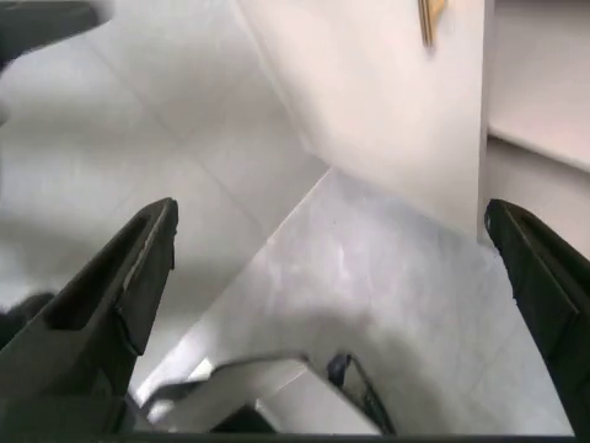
Distance, the point at (245,243) to the point at (240,209)?
a: 10.1 cm
b: 5.2 cm
a
How far into the scene is the point at (240,209), counting from the camera?
a: 89.3 cm
b: 48.2 cm
a
I need to know: is the point at (427,250) over 51 cm from the camera?
a: No
b: Yes
b
How far into the scene is the point at (245,243), counting from the camera?
a: 96.0 cm
b: 152.3 cm
c: 241.6 cm
a
